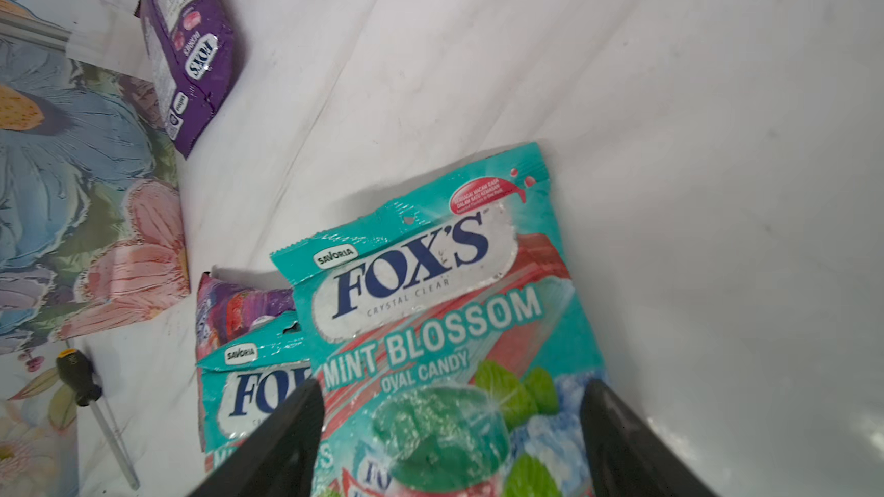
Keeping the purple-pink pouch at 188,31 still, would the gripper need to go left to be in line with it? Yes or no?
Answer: Yes
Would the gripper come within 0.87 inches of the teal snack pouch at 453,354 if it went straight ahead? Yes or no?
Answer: Yes
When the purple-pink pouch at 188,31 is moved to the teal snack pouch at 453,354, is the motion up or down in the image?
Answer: Down
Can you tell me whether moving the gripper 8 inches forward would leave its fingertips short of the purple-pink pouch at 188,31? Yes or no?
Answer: Yes
